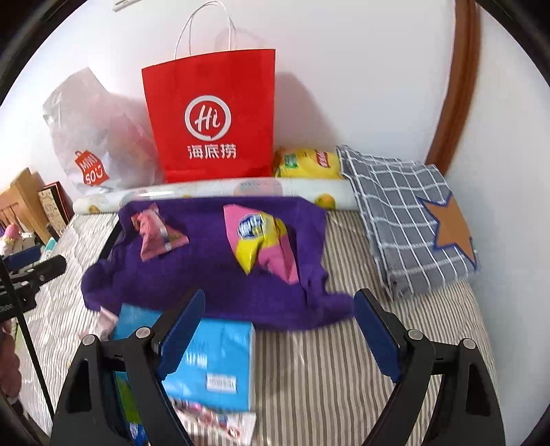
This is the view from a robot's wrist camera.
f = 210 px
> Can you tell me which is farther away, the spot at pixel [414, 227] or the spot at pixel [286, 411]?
the spot at pixel [414, 227]
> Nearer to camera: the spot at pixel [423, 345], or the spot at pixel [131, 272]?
the spot at pixel [423, 345]
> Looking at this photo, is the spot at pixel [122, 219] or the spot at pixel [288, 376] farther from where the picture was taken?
the spot at pixel [122, 219]
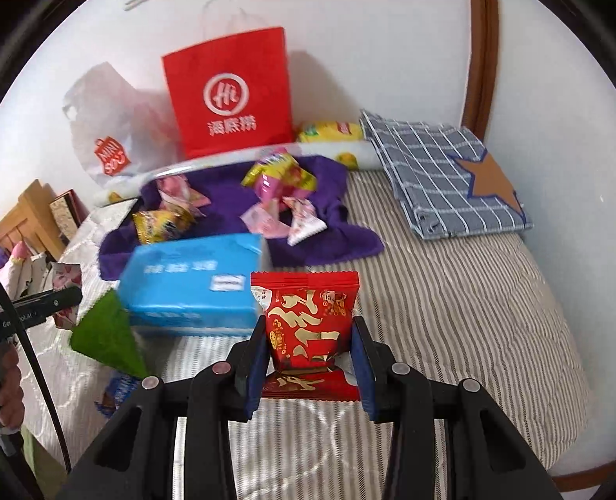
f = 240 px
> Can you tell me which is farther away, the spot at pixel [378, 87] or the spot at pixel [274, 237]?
the spot at pixel [378, 87]
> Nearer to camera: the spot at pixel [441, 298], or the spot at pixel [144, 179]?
the spot at pixel [441, 298]
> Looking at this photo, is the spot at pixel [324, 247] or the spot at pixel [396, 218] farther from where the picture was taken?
the spot at pixel [396, 218]
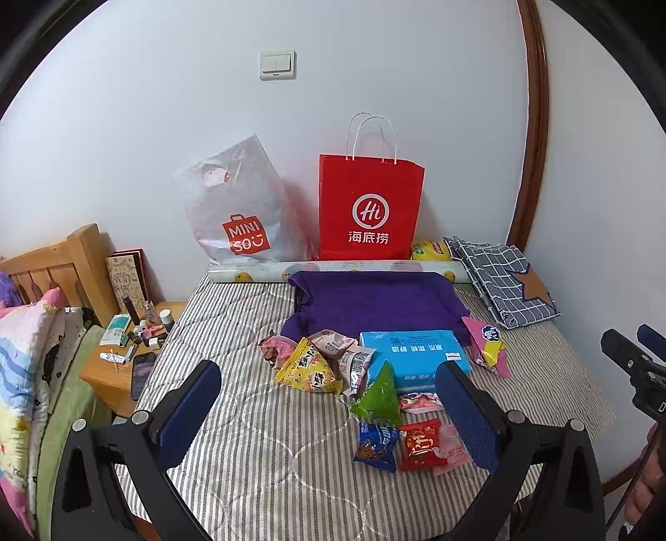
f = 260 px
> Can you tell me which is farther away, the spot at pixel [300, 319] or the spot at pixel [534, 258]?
the spot at pixel [534, 258]
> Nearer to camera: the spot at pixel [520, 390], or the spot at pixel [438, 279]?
the spot at pixel [520, 390]
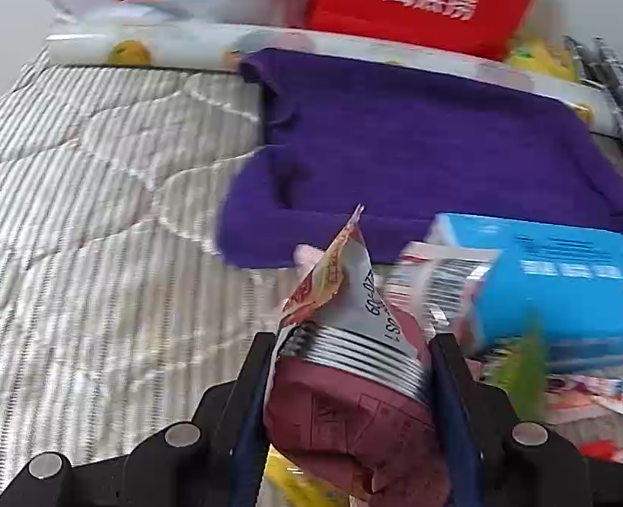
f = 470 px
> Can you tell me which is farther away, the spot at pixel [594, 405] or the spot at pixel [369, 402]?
the spot at pixel [594, 405]
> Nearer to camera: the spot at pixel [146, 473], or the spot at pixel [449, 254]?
the spot at pixel [146, 473]
